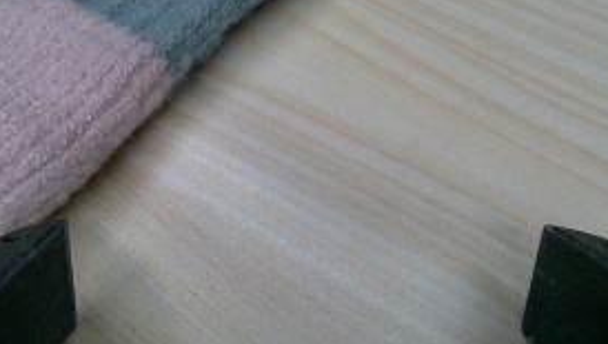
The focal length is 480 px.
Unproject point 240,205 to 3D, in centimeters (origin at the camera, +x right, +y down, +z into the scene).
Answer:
(-1.5, 0.8, 11.0)

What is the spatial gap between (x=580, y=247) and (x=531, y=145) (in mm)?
52

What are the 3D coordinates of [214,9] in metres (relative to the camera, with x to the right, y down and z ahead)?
(-0.023, -0.040, 0.120)

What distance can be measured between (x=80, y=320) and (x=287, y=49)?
87mm

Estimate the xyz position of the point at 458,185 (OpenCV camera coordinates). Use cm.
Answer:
(3.6, 0.3, 11.7)

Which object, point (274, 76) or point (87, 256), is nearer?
point (87, 256)

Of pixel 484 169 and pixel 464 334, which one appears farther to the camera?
pixel 484 169

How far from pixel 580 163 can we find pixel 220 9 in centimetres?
9.5

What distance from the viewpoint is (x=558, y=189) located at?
11.9 centimetres

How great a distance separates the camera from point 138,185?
0.110m

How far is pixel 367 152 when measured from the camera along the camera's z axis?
0.394ft

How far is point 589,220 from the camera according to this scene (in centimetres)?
11.6

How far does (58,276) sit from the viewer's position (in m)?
0.071

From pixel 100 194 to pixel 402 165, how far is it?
0.235 ft

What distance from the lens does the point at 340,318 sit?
98 mm

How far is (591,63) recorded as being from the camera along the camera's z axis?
0.141 m

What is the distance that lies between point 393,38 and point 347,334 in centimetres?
8.4

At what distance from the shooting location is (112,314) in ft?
0.308

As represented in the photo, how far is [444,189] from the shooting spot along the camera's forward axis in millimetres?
117

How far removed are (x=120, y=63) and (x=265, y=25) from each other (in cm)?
4.7
